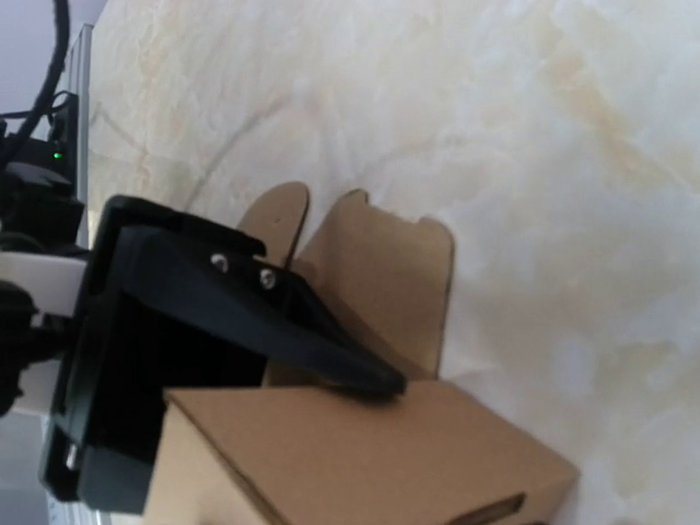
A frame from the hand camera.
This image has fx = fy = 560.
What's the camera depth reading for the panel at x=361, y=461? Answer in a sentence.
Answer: Looking through the camera, the panel at x=361, y=461 is about 10.9 cm away.
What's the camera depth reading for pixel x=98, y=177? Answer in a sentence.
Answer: Looking through the camera, pixel x=98, y=177 is about 46.0 cm away.
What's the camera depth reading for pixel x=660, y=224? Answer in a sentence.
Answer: Looking through the camera, pixel x=660, y=224 is about 12.7 cm away.
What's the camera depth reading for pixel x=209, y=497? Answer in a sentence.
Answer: Looking through the camera, pixel x=209, y=497 is about 9.7 cm away.
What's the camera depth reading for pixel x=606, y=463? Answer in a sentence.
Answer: Looking through the camera, pixel x=606, y=463 is about 12.8 cm away.
